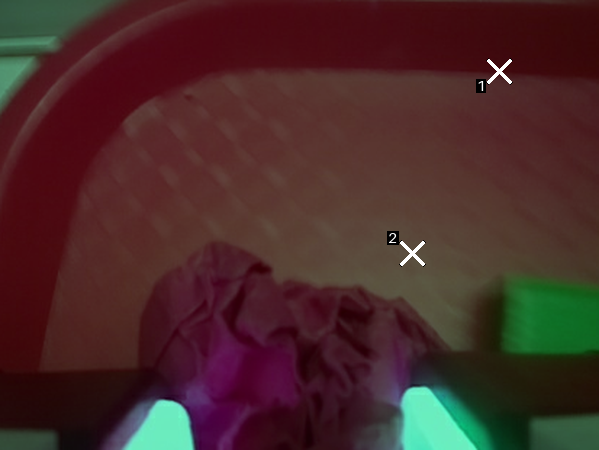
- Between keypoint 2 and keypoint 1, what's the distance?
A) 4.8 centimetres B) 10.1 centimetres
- A
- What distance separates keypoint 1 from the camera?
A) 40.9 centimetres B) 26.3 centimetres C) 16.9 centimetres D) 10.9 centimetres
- D
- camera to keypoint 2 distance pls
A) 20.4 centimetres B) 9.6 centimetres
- B
